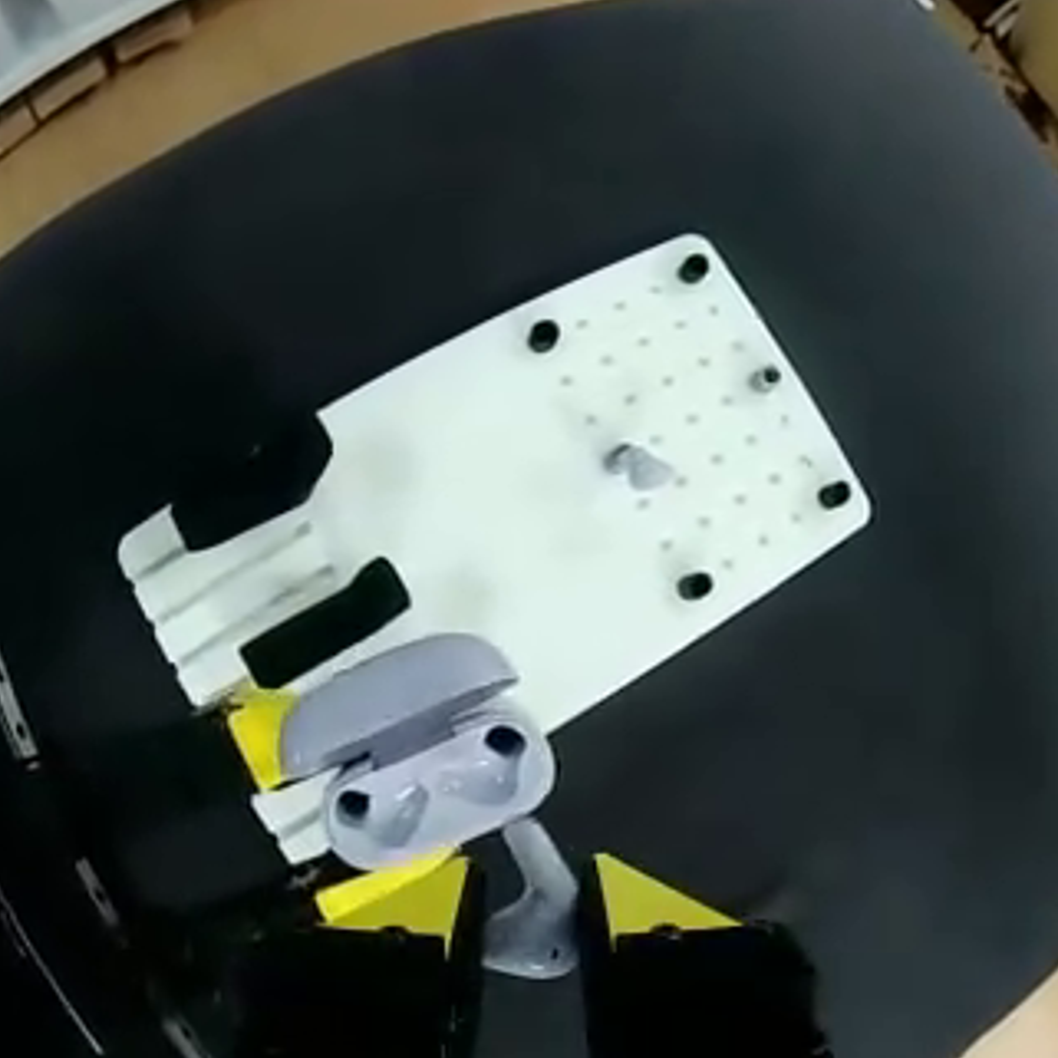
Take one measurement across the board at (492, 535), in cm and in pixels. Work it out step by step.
Actual span ≈ 16.0 cm
Opposite edges: (389, 370), (597, 703)
Apparent span = √((597 − 389)² + (703 − 370)²) = 393 px
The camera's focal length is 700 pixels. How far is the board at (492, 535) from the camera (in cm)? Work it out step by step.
Depth = focal length × actual span ÷ apparent span = 700 × 16.0 ÷ 393 = 28.5 cm
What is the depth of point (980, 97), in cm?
34.1
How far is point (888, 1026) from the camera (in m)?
0.307
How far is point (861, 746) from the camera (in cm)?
30.2
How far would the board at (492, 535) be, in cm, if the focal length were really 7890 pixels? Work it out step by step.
Depth = focal length × actual span ÷ apparent span = 7890 × 16.0 ÷ 393 = 321.2 cm
